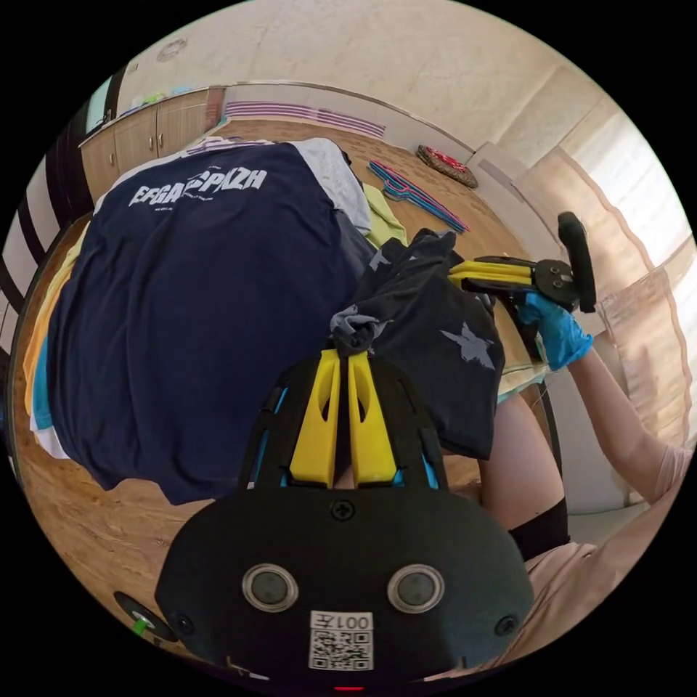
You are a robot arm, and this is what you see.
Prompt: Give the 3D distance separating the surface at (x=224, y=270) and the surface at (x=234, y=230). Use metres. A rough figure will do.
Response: Looks like 0.07 metres.

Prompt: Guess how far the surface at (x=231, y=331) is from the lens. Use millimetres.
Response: Roughly 175 millimetres from the viewpoint.

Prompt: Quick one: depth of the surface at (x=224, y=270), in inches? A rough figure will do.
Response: 7 inches, roughly.

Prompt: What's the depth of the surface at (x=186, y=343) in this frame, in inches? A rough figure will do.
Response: About 6 inches from the camera.

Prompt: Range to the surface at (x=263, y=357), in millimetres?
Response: 185 millimetres from the camera.

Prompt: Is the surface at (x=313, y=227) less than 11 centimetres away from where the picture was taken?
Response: no

